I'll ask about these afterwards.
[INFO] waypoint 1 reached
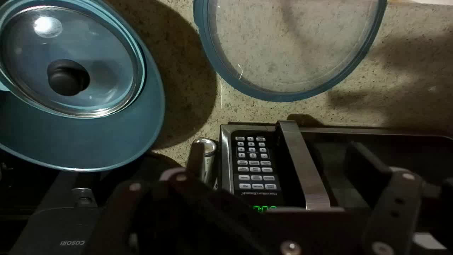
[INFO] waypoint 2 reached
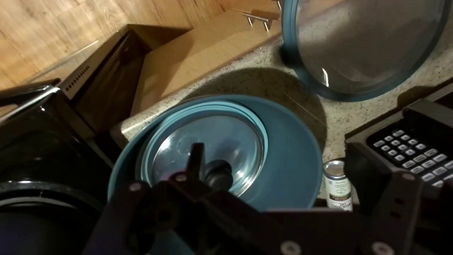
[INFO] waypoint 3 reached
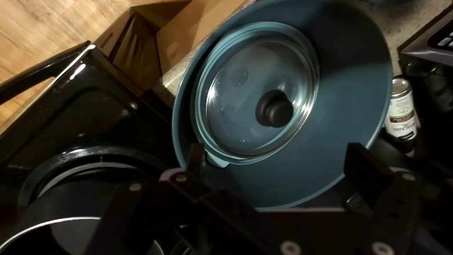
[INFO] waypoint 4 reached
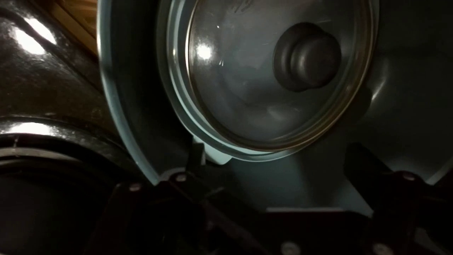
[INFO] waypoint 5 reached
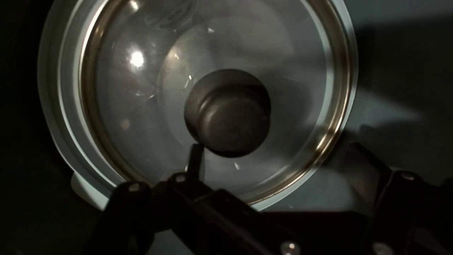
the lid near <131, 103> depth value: 19 cm
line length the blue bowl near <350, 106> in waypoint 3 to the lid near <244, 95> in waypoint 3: 17 cm
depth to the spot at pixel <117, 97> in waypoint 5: 19 cm
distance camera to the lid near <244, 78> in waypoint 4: 23 cm
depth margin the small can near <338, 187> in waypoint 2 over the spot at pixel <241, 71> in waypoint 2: 11 cm
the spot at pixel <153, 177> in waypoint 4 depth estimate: 17 cm
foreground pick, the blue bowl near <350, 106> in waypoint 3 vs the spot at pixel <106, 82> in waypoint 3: the spot at pixel <106, 82> in waypoint 3
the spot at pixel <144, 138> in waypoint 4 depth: 18 cm
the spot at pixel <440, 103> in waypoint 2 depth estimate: 47 cm
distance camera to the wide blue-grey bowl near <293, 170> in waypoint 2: 43 cm
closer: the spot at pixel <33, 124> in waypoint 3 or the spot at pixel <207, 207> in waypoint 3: the spot at pixel <207, 207> in waypoint 3
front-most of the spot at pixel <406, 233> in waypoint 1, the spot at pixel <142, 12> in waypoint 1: the spot at pixel <406, 233> in waypoint 1
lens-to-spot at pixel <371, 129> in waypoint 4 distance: 27 cm
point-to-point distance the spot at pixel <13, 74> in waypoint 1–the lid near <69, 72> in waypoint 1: 11 cm
